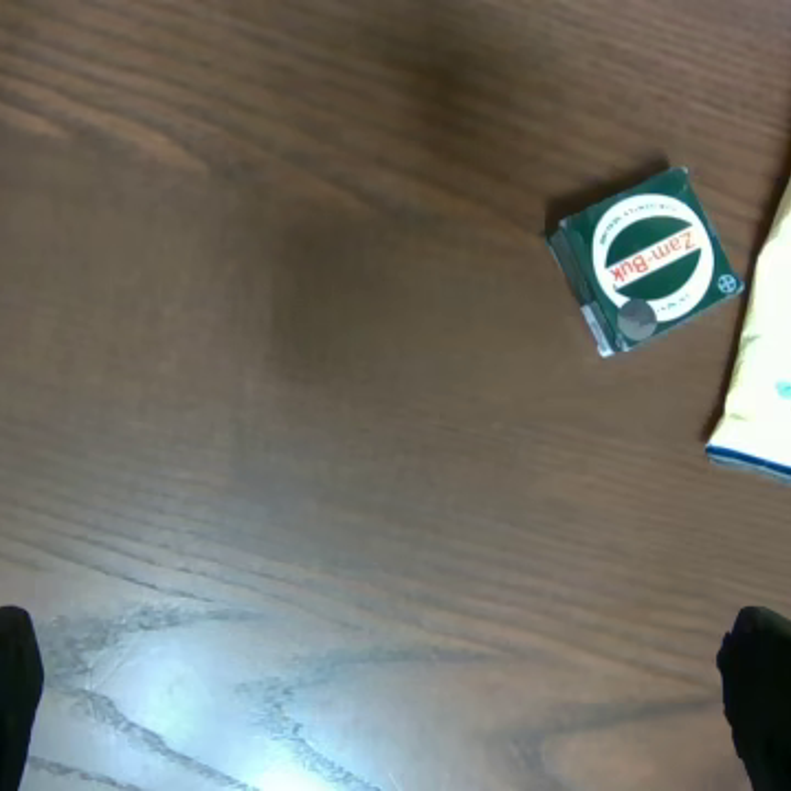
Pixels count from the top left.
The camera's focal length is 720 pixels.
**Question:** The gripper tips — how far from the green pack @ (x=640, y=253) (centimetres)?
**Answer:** 25.4 centimetres

